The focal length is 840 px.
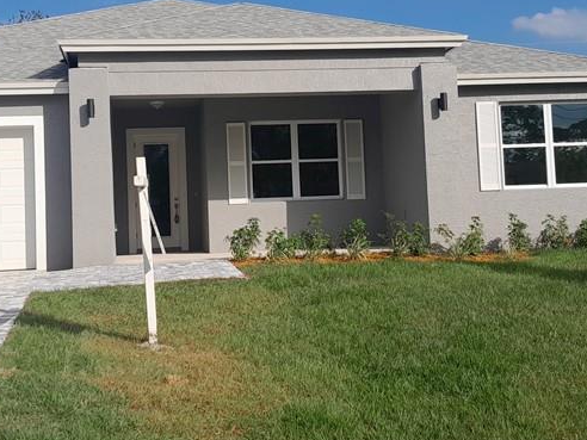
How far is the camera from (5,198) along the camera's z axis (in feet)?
44.5

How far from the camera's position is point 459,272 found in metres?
11.5

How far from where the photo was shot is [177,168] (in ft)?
54.0

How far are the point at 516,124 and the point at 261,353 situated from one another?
9.92 meters

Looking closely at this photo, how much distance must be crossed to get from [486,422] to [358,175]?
34.0 feet

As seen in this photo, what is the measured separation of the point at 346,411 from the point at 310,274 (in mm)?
5258

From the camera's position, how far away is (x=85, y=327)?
8.64 meters

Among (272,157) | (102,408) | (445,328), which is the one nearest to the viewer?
(102,408)

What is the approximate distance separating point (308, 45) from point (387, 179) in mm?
3410

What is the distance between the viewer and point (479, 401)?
20.8 ft

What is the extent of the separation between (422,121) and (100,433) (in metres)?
9.90

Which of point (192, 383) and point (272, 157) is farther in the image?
point (272, 157)

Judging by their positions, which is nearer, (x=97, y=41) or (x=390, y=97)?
(x=97, y=41)

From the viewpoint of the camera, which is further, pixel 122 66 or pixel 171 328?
pixel 122 66

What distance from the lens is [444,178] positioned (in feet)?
47.5

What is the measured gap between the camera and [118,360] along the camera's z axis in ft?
24.1

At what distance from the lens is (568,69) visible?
15.9 meters

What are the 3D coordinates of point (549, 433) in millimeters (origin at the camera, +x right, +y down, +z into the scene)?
(1697, 1410, 5712)

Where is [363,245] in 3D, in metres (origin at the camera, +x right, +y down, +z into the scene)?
(1.17, 0.41, 14.15)

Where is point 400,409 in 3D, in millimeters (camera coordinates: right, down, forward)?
(773, 1371, 6209)

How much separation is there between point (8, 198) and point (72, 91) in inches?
82.1

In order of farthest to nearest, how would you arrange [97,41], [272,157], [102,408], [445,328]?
[272,157] → [97,41] → [445,328] → [102,408]

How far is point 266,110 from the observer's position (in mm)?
15643
